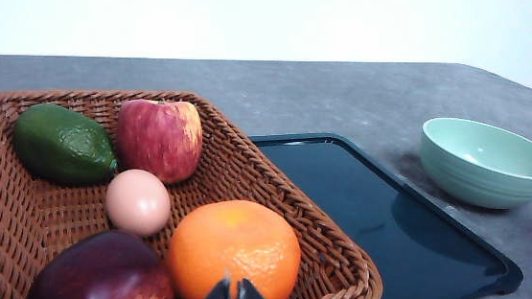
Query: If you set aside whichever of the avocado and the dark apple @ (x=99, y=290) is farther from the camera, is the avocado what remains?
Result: no
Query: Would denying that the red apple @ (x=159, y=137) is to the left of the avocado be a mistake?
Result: no
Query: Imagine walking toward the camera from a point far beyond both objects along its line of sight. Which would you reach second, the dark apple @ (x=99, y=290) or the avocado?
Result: the dark apple
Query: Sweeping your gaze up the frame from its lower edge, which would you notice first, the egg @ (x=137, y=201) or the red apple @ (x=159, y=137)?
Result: the egg
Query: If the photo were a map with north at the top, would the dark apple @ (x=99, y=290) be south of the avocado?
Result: yes
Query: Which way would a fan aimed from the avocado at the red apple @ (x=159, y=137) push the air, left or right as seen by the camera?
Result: right
